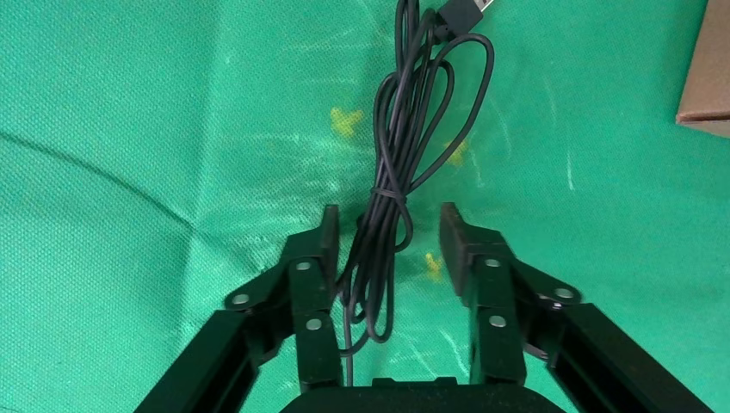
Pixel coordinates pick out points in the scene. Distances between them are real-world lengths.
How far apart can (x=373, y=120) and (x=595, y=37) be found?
12.5 cm

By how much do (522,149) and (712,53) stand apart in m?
0.11

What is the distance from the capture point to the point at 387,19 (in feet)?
0.52

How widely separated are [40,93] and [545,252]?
0.23 meters

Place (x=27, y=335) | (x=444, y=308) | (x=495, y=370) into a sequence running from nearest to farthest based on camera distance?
(x=495, y=370), (x=27, y=335), (x=444, y=308)

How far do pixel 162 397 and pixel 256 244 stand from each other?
89mm

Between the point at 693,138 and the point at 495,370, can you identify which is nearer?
the point at 495,370

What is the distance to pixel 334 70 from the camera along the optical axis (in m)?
0.16

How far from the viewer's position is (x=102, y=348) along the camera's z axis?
0.15 meters

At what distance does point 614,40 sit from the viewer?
0.621ft

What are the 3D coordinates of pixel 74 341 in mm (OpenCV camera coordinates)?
(-117, 52, 149)

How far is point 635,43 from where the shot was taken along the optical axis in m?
0.19

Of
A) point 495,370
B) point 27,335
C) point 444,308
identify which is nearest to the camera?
point 495,370

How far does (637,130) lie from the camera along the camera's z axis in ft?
0.67

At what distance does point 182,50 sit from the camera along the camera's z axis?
140 millimetres

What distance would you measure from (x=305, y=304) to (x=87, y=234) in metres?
0.10

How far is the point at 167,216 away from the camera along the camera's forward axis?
0.489ft

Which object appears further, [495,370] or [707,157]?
[707,157]

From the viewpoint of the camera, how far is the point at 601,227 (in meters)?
0.21

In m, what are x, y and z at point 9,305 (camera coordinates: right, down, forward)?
(-0.135, 0.036, 0.141)

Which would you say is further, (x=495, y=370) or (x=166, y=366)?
(x=166, y=366)

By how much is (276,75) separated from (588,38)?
15.3 centimetres

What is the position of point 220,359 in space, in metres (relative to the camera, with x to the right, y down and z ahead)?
(-0.033, 0.034, 0.085)
